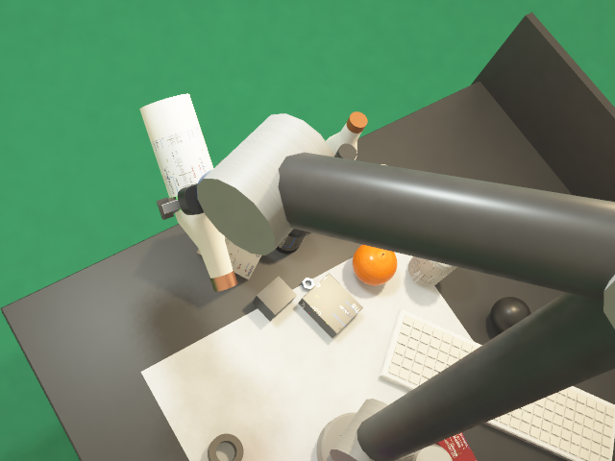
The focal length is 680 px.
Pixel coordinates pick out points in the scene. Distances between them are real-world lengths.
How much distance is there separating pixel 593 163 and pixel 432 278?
439 millimetres

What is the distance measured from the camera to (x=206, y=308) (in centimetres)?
112.2

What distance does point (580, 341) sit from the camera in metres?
0.50

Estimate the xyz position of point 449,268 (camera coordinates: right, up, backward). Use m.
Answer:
(0.244, -0.065, -1.173)

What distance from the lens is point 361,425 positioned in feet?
3.15

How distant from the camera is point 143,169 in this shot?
1910 mm

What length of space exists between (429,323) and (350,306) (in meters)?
0.15

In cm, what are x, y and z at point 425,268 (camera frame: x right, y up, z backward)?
(20.7, -6.7, -119.8)

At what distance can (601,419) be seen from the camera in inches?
47.80

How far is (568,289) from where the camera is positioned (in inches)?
18.21

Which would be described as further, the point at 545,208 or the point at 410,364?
the point at 410,364

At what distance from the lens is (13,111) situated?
1877 mm

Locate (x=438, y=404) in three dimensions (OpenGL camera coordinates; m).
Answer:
(0.138, -0.184, -0.719)

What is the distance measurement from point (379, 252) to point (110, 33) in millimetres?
1337

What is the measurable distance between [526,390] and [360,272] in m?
0.60

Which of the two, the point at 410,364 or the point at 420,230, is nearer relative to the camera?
the point at 420,230

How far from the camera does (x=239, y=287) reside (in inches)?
45.42

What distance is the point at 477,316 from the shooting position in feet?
4.12

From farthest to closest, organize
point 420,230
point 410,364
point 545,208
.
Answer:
point 410,364 → point 420,230 → point 545,208

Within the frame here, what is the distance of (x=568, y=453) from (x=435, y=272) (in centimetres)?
38.1

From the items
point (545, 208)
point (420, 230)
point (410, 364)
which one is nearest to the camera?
point (545, 208)

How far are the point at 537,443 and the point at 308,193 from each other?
83.2cm
